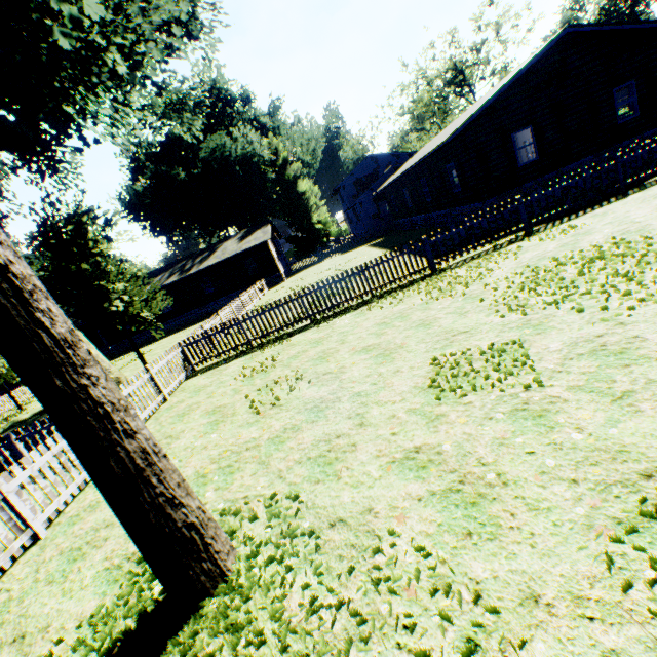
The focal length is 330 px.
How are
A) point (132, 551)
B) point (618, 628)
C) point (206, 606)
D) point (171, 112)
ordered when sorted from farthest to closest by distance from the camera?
1. point (171, 112)
2. point (132, 551)
3. point (206, 606)
4. point (618, 628)

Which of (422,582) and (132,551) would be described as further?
(132,551)

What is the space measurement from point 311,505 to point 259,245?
31573 mm

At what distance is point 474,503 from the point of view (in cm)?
309

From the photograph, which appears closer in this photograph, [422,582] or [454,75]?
[422,582]

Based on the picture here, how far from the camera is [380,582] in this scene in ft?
9.09

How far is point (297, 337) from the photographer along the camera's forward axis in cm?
1136

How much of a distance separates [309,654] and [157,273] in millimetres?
39916

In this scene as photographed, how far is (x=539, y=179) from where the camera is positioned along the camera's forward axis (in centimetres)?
1645

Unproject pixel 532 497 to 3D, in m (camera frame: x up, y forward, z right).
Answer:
(-1.50, 2.92, 1.81)

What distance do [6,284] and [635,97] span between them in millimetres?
24147

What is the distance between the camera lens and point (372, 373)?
6473mm

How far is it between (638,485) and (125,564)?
5.67 metres

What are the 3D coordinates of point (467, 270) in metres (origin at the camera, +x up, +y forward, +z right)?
(1.82, 10.33, 4.37)

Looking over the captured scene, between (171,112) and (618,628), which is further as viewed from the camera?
(171,112)

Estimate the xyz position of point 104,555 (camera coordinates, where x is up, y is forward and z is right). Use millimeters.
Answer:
(-3180, 4594, -3137)

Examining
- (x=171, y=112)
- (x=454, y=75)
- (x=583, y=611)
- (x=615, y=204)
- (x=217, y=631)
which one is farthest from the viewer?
(x=454, y=75)

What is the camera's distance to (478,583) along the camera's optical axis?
248cm

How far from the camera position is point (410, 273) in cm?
1220

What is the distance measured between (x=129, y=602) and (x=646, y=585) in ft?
15.5

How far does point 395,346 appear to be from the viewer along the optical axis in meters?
7.21

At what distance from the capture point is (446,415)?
441cm

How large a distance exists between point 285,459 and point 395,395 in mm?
1993
